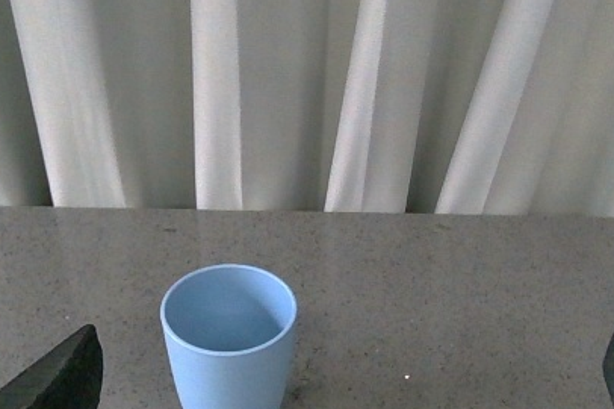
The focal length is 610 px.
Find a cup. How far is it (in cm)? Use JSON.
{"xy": [230, 364], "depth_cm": 31.7}
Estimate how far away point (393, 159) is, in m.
0.600
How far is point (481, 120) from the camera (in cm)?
56.8
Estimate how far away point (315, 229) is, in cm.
60.8
